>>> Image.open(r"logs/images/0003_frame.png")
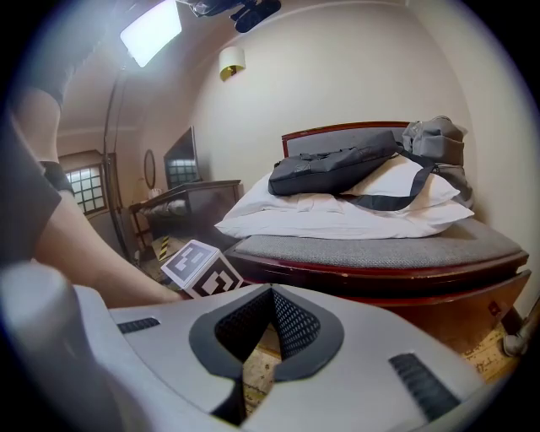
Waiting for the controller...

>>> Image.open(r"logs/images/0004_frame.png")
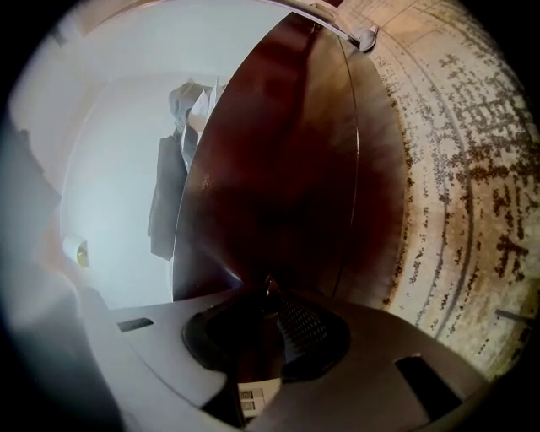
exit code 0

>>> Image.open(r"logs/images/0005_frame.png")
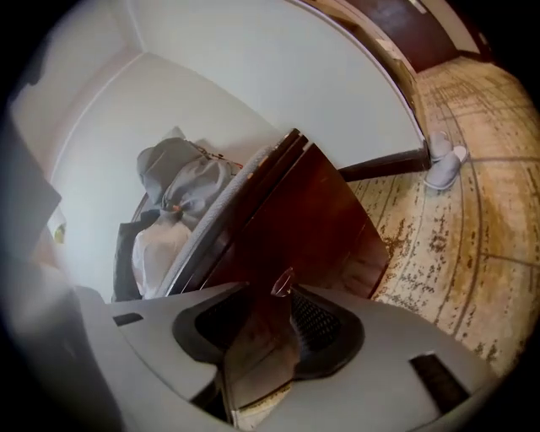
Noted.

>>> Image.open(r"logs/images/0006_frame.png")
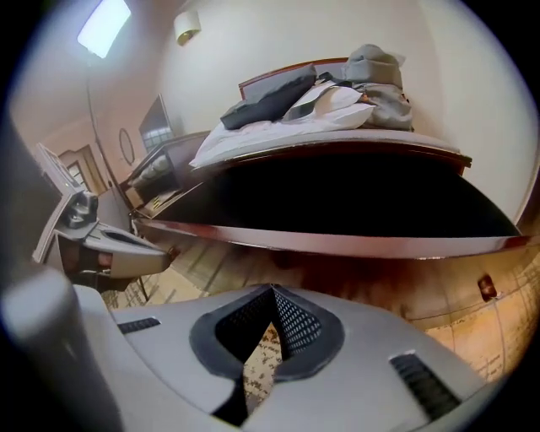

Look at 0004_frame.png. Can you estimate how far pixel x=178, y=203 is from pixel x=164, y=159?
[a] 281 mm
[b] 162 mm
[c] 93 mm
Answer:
b
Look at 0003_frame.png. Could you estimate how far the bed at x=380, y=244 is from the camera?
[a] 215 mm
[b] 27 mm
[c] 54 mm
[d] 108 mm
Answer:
a
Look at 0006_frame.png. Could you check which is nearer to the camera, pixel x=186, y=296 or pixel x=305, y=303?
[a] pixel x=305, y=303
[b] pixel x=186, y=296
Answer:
a
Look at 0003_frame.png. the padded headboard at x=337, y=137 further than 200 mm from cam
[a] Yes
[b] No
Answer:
a
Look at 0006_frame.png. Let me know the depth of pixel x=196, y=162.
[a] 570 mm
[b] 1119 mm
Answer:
a
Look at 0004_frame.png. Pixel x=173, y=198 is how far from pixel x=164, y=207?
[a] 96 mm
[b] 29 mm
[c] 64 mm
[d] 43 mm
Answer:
d
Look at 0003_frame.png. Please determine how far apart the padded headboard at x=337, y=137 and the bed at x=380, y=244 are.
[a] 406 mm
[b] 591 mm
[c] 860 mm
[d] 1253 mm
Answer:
b
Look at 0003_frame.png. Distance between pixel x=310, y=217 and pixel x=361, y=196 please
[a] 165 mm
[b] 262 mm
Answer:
a
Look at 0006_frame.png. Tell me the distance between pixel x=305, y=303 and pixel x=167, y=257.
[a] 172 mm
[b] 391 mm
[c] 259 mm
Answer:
a
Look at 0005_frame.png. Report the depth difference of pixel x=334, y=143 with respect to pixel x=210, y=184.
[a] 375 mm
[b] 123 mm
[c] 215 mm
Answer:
c
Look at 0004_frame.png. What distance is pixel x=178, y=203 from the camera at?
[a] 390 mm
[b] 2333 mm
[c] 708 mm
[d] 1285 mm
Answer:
a
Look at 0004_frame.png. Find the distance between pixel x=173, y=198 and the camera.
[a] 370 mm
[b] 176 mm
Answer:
a
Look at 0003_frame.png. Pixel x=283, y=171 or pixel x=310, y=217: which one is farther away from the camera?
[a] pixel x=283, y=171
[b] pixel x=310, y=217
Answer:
a
